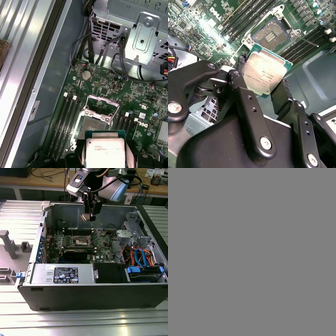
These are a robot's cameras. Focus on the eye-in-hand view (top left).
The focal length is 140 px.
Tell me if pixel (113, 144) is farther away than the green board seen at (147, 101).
no
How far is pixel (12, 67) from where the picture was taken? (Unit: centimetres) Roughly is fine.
35
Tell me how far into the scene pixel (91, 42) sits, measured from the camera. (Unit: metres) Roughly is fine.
0.32
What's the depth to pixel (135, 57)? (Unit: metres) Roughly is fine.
0.23
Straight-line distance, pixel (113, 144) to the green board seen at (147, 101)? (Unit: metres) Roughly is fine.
0.19
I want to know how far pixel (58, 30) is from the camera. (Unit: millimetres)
169
